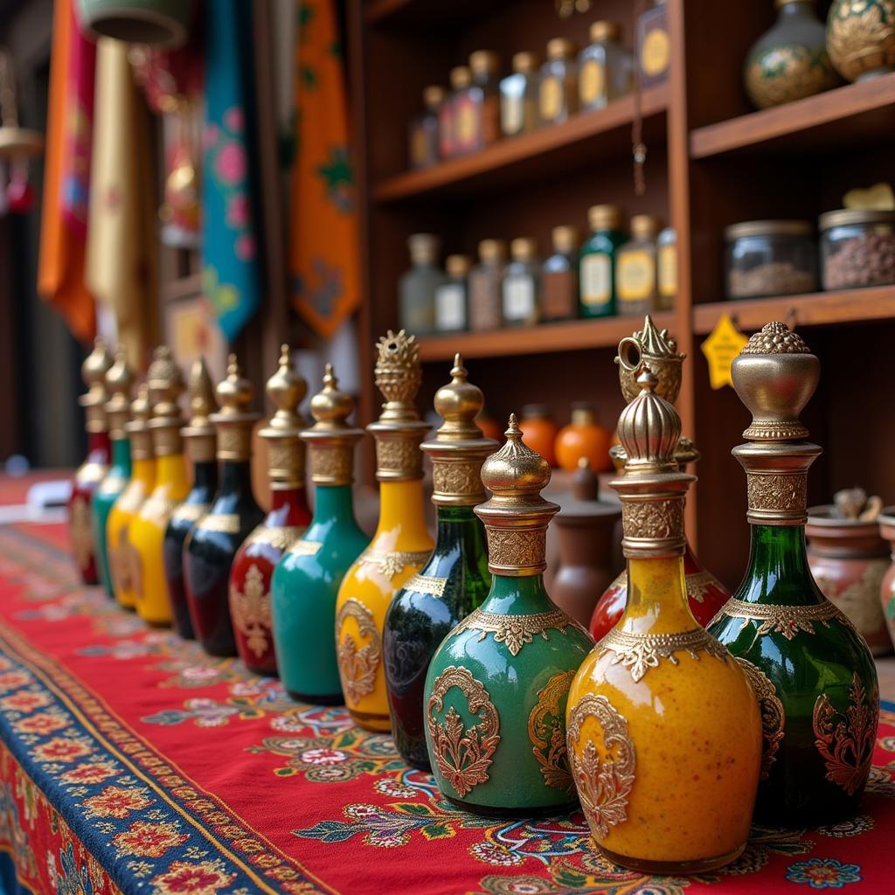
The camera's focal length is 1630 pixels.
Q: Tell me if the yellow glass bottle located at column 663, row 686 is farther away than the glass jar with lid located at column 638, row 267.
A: no
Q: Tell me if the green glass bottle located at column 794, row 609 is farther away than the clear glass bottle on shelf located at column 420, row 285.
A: no
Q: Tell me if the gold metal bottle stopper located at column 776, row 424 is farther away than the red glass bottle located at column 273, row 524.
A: no
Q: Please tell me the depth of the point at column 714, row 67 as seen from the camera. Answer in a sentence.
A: The point at column 714, row 67 appears at a camera distance of 154.7 centimeters.
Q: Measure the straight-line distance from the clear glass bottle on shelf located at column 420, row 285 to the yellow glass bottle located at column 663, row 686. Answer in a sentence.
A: In the real scene, the clear glass bottle on shelf located at column 420, row 285 and the yellow glass bottle located at column 663, row 686 are separated by 147.0 centimeters, point to point.
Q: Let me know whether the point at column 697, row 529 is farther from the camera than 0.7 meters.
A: yes
